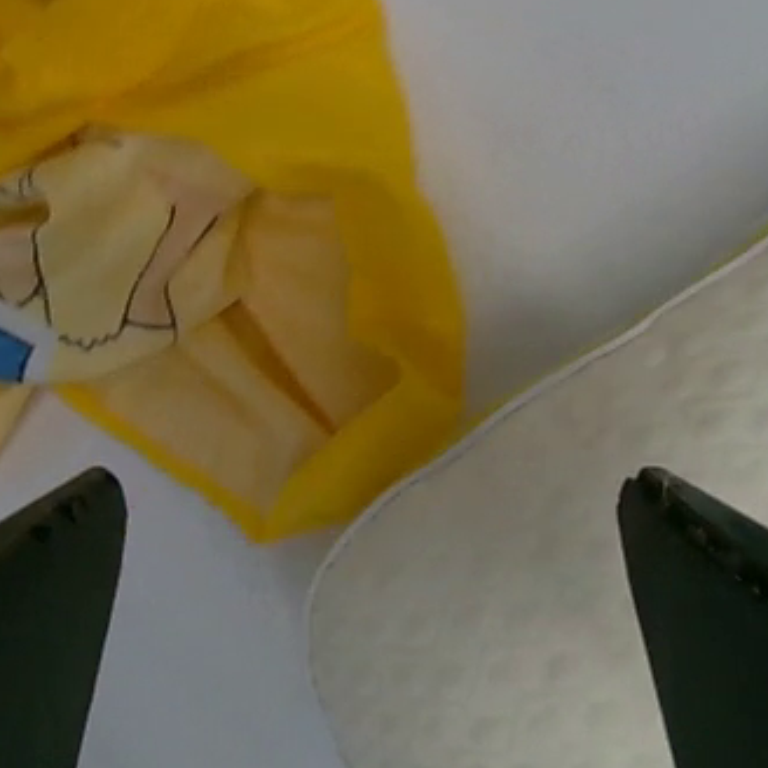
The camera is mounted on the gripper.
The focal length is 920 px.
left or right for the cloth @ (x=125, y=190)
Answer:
left
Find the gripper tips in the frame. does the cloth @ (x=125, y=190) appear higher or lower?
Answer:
higher
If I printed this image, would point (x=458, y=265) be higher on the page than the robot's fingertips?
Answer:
yes
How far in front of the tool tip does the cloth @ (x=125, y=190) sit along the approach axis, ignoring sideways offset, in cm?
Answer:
roughly 17.1 cm
